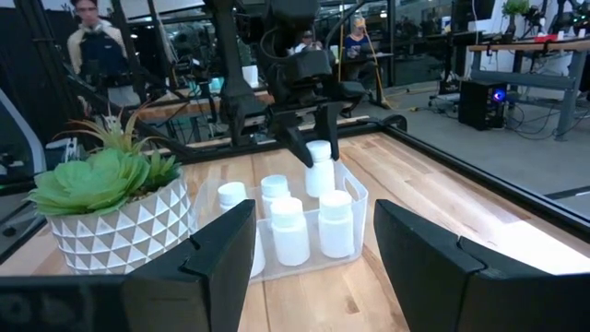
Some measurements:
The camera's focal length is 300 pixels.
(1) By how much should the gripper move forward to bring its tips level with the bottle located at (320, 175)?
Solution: Around 0.271 metres.
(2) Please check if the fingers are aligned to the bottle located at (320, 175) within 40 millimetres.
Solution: No.
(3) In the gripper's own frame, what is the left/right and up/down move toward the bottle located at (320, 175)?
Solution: 0.024 metres to the right and 0.097 metres down.
